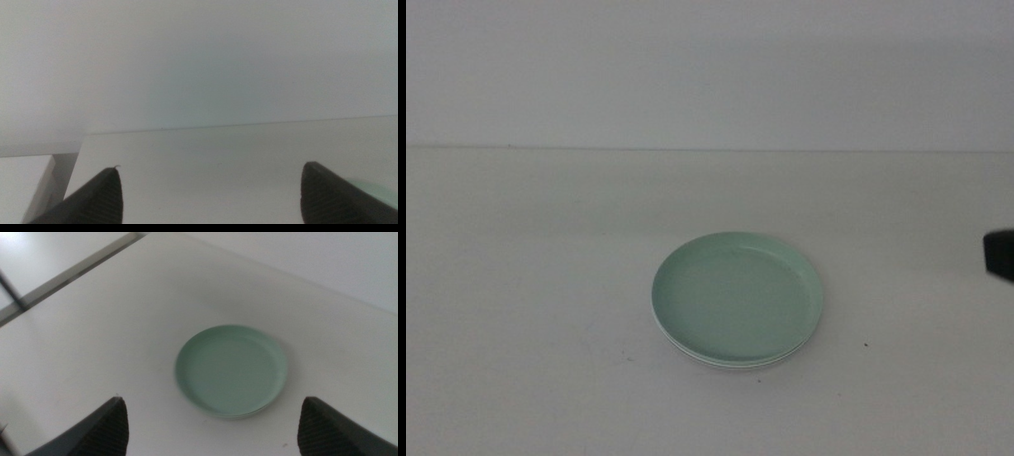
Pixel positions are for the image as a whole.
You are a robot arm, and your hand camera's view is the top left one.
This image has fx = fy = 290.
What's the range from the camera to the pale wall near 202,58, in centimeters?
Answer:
58.0 centimeters
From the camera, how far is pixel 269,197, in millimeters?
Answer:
522 millimeters
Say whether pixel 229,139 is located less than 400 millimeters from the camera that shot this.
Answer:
No
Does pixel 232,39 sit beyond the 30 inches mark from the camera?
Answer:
No
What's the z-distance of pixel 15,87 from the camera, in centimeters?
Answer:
59.6 centimeters
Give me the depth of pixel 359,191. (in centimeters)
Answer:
9.1 centimeters
